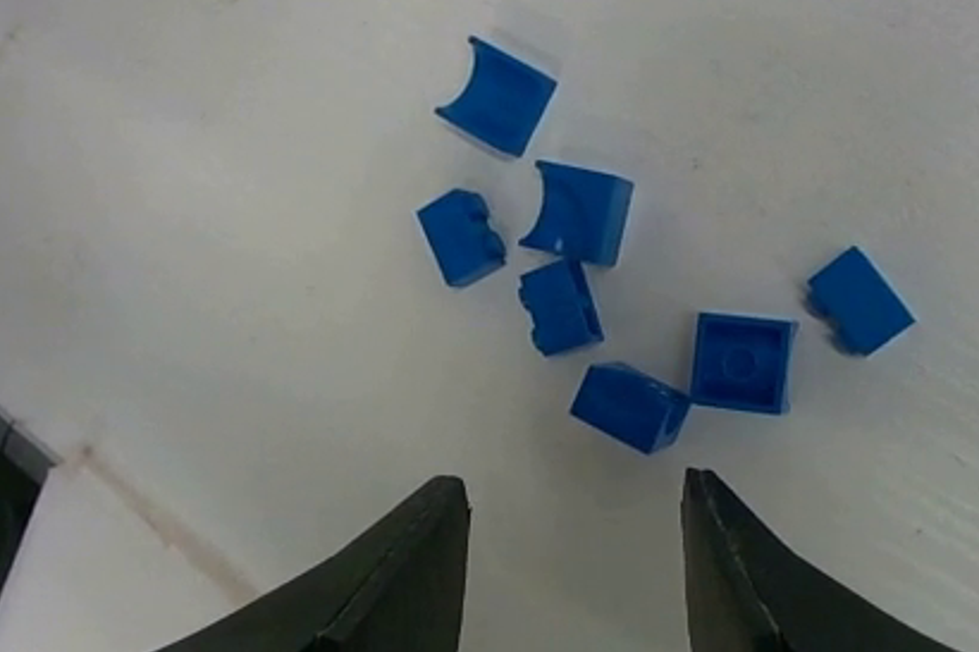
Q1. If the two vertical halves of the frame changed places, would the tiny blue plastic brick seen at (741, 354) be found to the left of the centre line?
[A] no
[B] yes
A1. [B]

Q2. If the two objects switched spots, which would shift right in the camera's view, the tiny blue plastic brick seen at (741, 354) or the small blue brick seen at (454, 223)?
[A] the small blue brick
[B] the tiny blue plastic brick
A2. [A]

